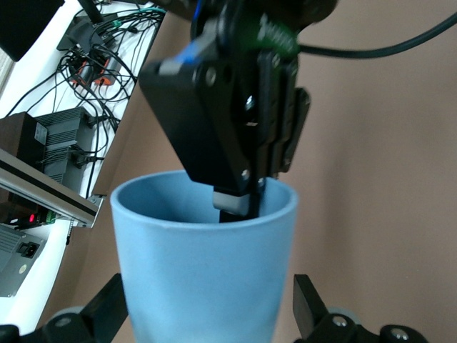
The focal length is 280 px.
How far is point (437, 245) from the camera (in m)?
0.450
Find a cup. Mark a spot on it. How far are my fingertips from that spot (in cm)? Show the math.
Where the fingertips would meet: pixel (213, 279), depth ≈ 16.4 cm
Cup: pixel (203, 280), depth ≈ 10.9 cm
Ahead = object depth - fingertip depth = 10.9 - 16.4 = -5.5 cm
Right of the fingertips ≈ 0.0 cm
Down from the fingertips ≈ -2.0 cm
Straight-line distance = sqrt(ahead^2 + right^2 + down^2) = sqrt((-5.5)^2 + 0.0^2 + (-2.0)^2) = 5.9 cm
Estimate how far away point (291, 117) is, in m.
0.170
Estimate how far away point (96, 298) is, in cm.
12.2
